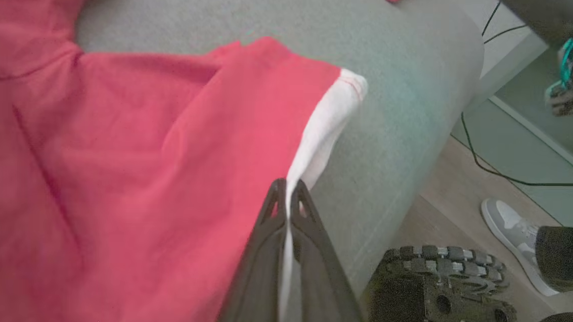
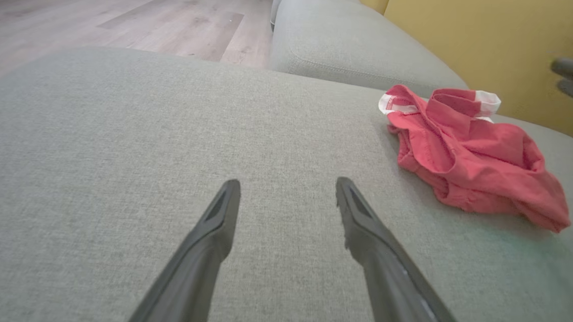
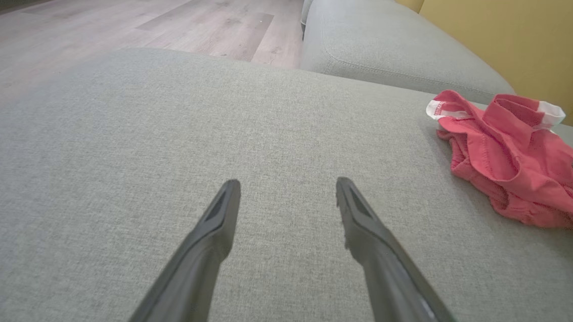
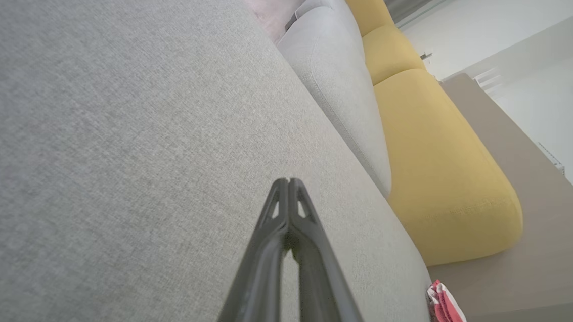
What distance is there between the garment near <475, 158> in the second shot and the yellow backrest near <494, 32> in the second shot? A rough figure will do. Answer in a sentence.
Measured point to point, the garment near <475, 158> in the second shot and the yellow backrest near <494, 32> in the second shot are 75 cm apart.
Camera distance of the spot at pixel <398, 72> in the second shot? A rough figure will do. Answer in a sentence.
The spot at pixel <398, 72> in the second shot is at a depth of 64 cm.
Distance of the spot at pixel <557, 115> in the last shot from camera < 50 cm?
no
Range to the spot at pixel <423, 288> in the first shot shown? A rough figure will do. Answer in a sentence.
The spot at pixel <423, 288> in the first shot shown lies at roughly 34 cm from the camera.
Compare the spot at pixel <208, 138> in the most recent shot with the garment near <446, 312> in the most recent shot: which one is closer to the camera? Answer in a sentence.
Between the garment near <446, 312> in the most recent shot and the spot at pixel <208, 138> in the most recent shot, the nearer to the camera turns out to be the spot at pixel <208, 138> in the most recent shot.
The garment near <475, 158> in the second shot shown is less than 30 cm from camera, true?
yes
